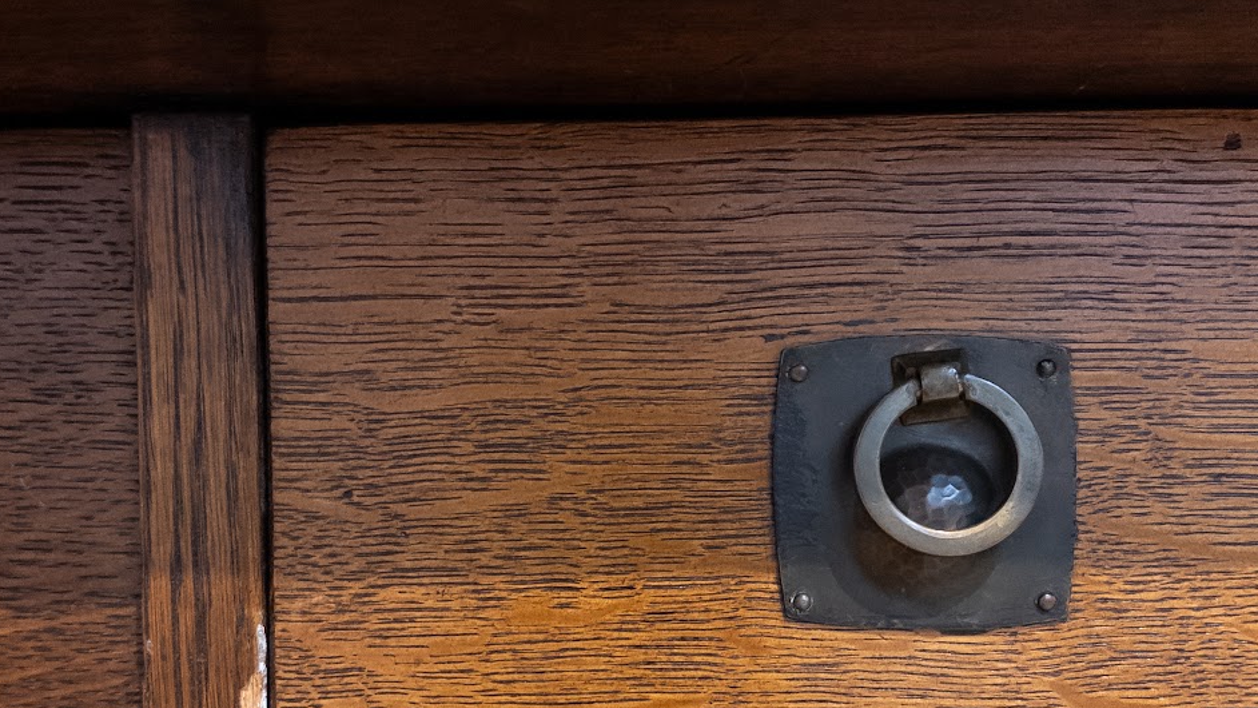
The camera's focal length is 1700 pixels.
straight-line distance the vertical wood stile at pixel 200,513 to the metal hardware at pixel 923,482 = 128 mm
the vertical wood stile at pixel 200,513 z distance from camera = 301 mm
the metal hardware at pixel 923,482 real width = 53 mm
